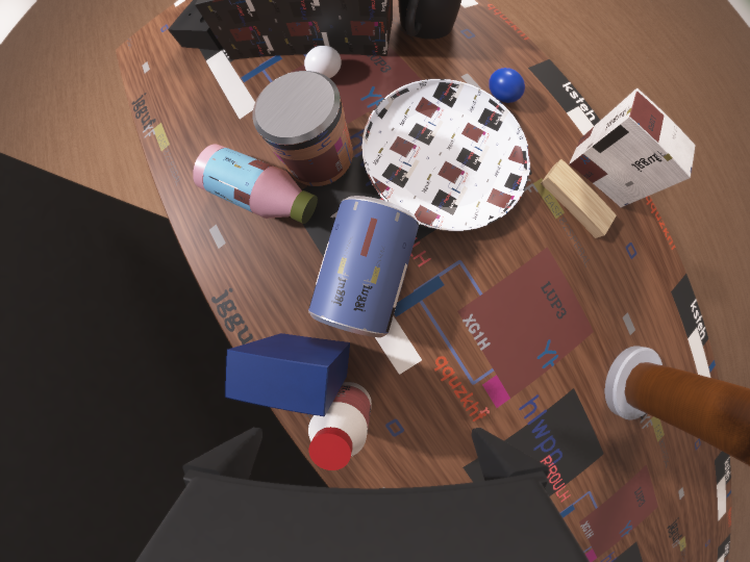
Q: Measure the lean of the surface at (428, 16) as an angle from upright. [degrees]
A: 3 degrees
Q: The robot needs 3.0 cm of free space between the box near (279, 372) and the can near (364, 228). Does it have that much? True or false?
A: false
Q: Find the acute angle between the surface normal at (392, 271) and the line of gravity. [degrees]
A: 44 degrees
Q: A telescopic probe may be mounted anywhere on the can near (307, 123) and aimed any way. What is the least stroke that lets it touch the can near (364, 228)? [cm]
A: 3.7 cm
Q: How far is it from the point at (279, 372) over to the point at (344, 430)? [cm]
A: 6.6 cm
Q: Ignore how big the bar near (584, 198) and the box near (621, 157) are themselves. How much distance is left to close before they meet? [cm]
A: 1.7 cm
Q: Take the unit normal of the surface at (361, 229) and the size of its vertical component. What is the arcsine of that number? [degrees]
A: 79 degrees
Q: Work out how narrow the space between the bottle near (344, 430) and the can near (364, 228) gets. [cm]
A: 5.8 cm
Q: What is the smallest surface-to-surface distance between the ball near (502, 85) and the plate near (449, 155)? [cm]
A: 0.7 cm
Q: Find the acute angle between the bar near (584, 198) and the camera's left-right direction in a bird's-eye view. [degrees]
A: 41 degrees
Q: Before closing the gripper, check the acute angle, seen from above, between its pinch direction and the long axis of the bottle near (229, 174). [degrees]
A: 26 degrees
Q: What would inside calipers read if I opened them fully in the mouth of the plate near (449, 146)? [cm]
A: 17.5 cm
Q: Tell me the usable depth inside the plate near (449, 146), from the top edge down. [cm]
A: 2.0 cm
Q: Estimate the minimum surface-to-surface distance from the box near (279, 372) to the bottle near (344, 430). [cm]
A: 0.6 cm
